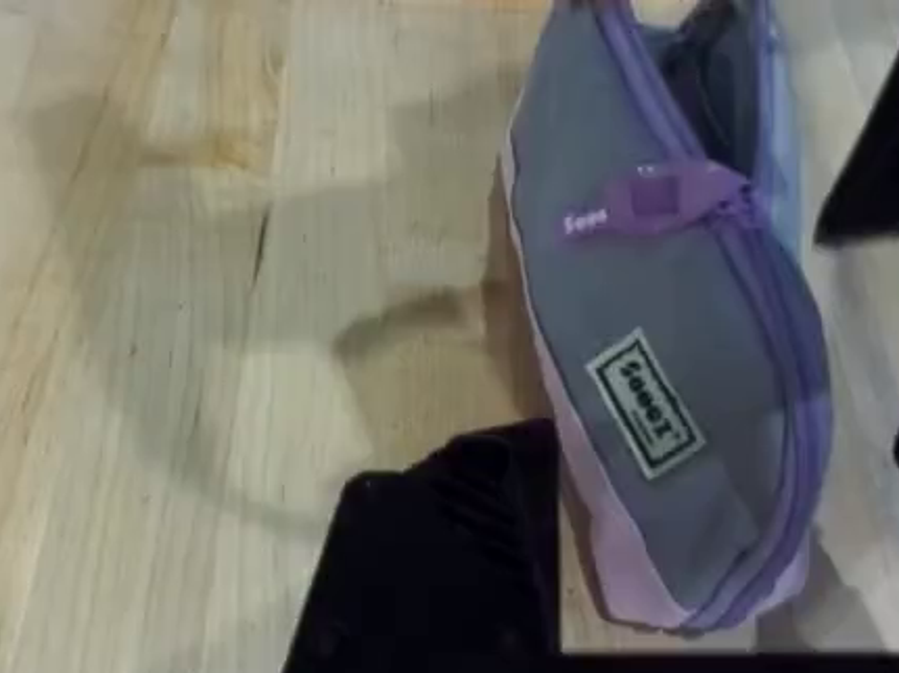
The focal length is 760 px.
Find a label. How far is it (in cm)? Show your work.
Position in the image: (642, 404)
Edge pixels: (610, 347), (679, 464)
Span in pixels = √((679 - 610)² + (464 - 347)²) = 136 px
Real span ≈ 4.0 cm
Depth = focal length · real span / span in pixels = 760 · 4.0 / 136 = 22.4 cm
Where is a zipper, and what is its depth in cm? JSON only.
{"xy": [736, 222], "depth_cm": 19.6}
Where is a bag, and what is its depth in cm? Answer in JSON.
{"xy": [649, 153], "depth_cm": 20.6}
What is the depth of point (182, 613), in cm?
21.4
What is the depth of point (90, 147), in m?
0.280
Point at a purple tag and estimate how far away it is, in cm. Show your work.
Position in the image: (657, 199)
Edge pixels: (593, 208), (746, 186)
Span in pixels = √((746 - 593)² + (208 - 186)²) = 155 px
Real span ≈ 4.3 cm
Depth = focal length · real span / span in pixels = 760 · 4.3 / 155 = 21.1 cm
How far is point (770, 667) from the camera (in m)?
0.100
